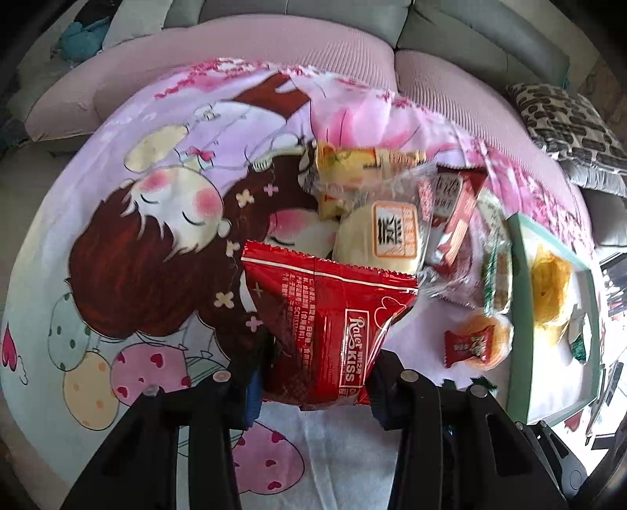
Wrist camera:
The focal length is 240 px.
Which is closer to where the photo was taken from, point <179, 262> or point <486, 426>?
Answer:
point <486, 426>
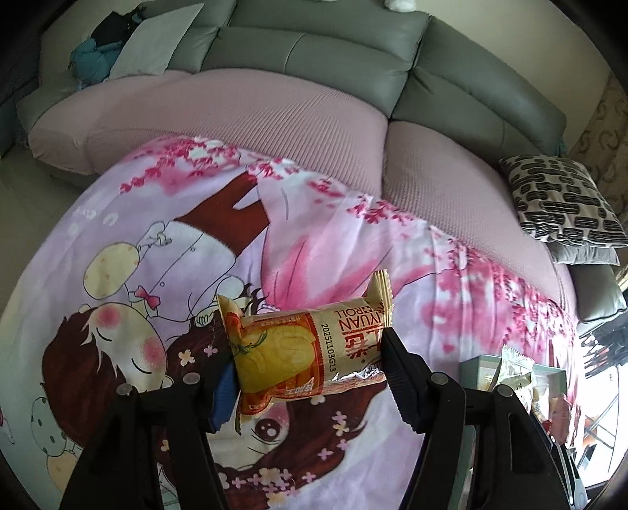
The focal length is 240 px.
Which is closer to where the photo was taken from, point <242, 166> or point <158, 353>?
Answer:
point <158, 353>
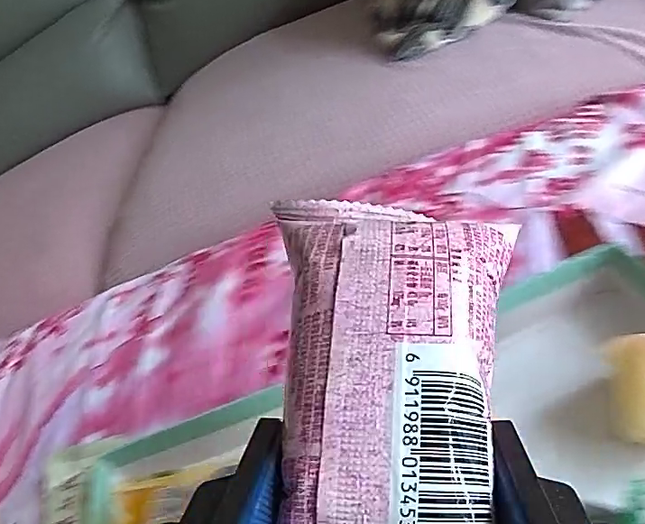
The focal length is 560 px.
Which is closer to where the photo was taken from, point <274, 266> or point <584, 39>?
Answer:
point <274, 266>
